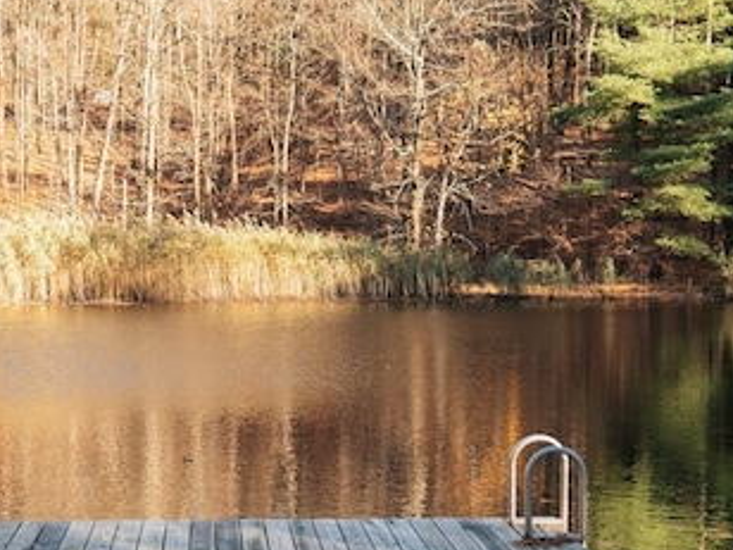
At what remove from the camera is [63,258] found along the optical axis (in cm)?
3101

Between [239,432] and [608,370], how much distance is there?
766 centimetres

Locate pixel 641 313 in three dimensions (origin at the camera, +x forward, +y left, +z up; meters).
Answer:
(31.82, -5.83, -0.82)

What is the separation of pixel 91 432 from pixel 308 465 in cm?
296

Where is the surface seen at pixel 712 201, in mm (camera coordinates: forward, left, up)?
(37157, -8520, 1802)

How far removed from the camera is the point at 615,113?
36.4 metres

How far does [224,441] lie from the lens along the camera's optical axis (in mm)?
15708

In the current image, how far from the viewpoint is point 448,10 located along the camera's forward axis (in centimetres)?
3805

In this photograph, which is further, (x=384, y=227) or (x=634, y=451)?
(x=384, y=227)

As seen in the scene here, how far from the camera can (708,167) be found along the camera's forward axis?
35.7 meters

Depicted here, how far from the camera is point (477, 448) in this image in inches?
611

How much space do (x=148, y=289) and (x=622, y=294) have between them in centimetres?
1157

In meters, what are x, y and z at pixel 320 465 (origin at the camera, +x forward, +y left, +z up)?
(14.43, 0.46, -1.88)

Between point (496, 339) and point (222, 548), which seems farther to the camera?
point (496, 339)

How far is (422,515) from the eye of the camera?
1236 cm

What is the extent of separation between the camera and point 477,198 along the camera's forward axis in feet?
130

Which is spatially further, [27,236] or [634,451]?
[27,236]

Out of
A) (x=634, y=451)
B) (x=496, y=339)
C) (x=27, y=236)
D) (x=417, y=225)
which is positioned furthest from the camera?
(x=417, y=225)

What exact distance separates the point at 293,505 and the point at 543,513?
2.27 metres

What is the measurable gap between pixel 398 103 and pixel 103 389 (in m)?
24.1

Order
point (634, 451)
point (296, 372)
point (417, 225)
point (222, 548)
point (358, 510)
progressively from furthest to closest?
point (417, 225) > point (296, 372) > point (634, 451) > point (358, 510) > point (222, 548)

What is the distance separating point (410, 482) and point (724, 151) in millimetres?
28331

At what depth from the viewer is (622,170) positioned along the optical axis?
140ft
